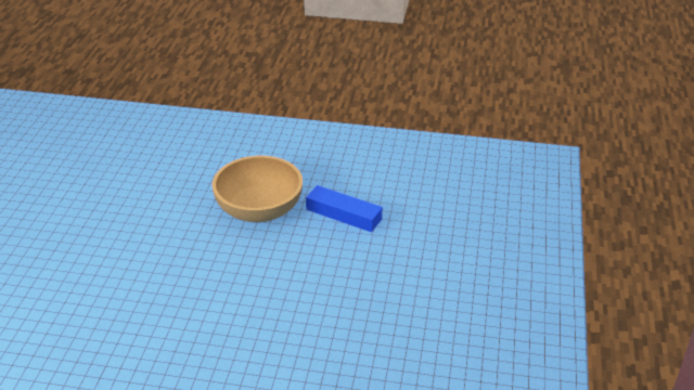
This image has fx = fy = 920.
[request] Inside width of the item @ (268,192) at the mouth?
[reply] roughly 4 in
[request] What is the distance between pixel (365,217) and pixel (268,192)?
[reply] roughly 5 in
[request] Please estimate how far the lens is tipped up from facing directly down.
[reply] roughly 52 degrees
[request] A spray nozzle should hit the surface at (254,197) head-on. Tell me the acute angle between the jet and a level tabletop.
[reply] roughly 90 degrees
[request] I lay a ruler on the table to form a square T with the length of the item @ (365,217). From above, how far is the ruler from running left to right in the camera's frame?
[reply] roughly 62 degrees
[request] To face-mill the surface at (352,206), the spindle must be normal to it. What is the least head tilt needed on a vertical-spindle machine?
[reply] roughly 1 degree
